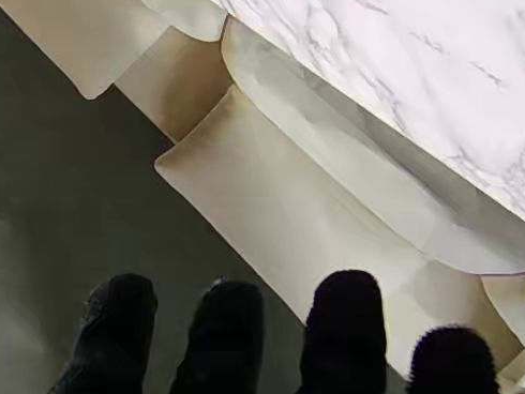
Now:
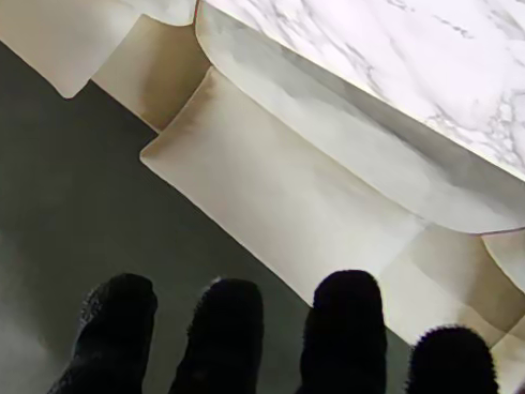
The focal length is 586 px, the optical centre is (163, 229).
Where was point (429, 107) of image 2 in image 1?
[451, 148]
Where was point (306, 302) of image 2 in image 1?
[303, 321]
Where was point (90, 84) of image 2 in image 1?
[112, 88]
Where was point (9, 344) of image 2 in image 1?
[8, 336]
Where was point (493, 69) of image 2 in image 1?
[522, 119]
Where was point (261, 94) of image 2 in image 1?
[280, 115]
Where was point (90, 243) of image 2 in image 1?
[96, 244]
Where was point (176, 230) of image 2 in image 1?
[182, 240]
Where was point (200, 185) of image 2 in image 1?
[211, 198]
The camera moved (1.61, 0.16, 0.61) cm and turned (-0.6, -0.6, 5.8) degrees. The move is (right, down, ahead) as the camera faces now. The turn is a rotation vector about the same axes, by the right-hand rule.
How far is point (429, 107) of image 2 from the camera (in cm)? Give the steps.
Match in image 1: (451, 148)
Lens distortion: small
With the camera's turn undone = (451, 148) rotated by (0.6, 0.6, -5.8) degrees = (449, 112)
Parallax in x = 449 - 429 = 20 px
Pixels from centre = 449 - 163 = 286 px
Depth = (focal length · move right - pixels from centre · move ahead) / parallax = (586 · 1.61 - 286 · 0.61) / 20 = (943.46 - 174.46) / 20 = 769 / 20 = 38.5 cm
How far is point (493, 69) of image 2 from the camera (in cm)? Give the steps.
Match in image 1: (522, 119)
Lens distortion: small
With the camera's turn undone = (522, 119) rotated by (0.6, 0.6, -5.8) degrees = (518, 76)
Parallax in x = 518 - 493 = 25 px
Pixels from centre = 518 - 163 = 355 px
Depth = (focal length · move right - pixels from centre · move ahead) / parallax = (586 · 1.61 - 355 · 0.61) / 25 = (943.46 - 216.55) / 25 = 726.91 / 25 = 29.1 cm
